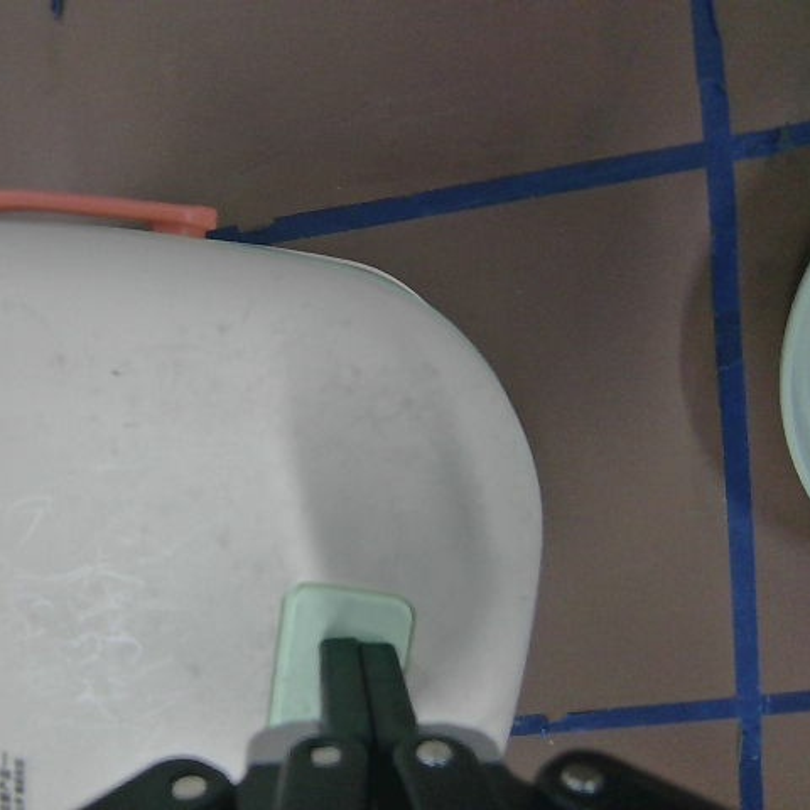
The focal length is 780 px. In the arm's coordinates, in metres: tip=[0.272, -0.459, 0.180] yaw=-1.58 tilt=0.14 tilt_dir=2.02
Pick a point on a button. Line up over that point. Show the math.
Button: pixel (338, 610)
Where the gripper would land: (382, 474)
Error right in the picture ≈ -0.004 m
Error up in the picture ≈ 0.019 m (as if seen from straight overhead; perspective puts the point's pixel below the landing spot)
Picture right, in the arm's axes = (cos(yaw), sin(yaw)) = (cos(-1.58), sin(-1.58)) = (-0.009, -1.000)
Picture up, in the arm's axes = (-sin(yaw), cos(yaw)) = (1.000, -0.009)
Move = error right × picture right + error up × picture up = -0.004 × (-0.009, -1.000) + 0.019 × (1.000, -0.009) = (0.019, 0.004) m
New position = tip + move = (0.272, -0.459) + (0.019, 0.004) = (0.291, -0.455) m
Length of the move = √(0.019² + 0.004²) = 0.019 m
Lined up before moving (within 0.02 m)? 0.019 < 0.02, so yes
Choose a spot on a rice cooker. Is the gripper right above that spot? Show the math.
Rice cooker: pixel (95, 505)
Where the gripper would land: (382, 474)
Error right in the picture ≈ -0.052 m
Error up in the picture ≈ 0.041 m (as if seen from straight overhead; perspective puts the point's pixel below the landing spot)
Picture right, in the arm's axes = (cos(yaw), sin(yaw)) = (cos(-1.58), sin(-1.58)) = (-0.009, -1.000)
Picture up, in the arm's axes = (-sin(yaw), cos(yaw)) = (1.000, -0.009)
Move = error right × picture right + error up × picture up = -0.052 × (-0.009, -1.000) + 0.041 × (1.000, -0.009) = (0.041, 0.052) m
New position = tip + move = (0.272, -0.459) + (0.041, 0.052) = (0.313, -0.407) m
Length of the move = √(0.041² + 0.052²) = 0.066 m
Lined up (within 0.02 m)? 0.066 ≥ 0.02, so no
